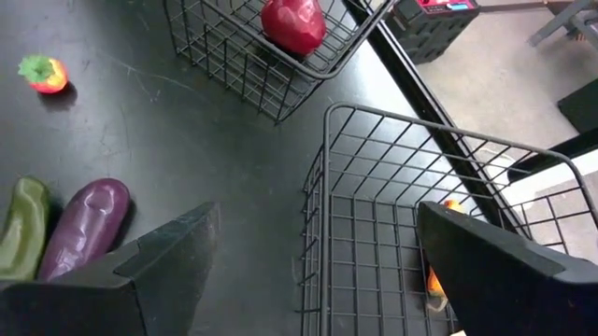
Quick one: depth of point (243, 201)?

327 millimeters

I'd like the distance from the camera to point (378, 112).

266 millimeters

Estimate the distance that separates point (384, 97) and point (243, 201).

267 millimeters

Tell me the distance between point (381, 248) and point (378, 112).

166 millimeters

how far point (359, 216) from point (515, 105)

2249 millimeters

